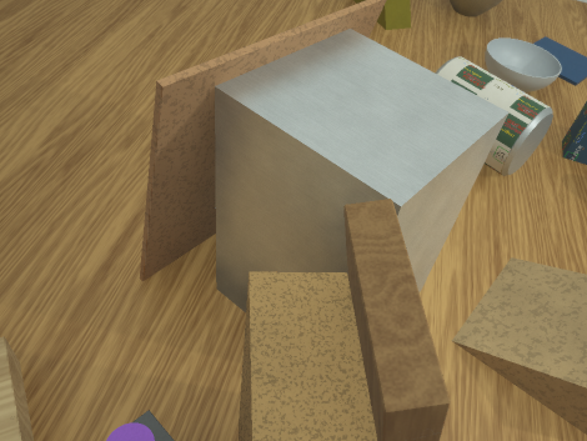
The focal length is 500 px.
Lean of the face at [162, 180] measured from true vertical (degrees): 14
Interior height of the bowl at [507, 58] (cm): 3
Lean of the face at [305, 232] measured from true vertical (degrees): 0
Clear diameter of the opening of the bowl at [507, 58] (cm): 9
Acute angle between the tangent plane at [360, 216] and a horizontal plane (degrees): 13
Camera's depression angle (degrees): 45
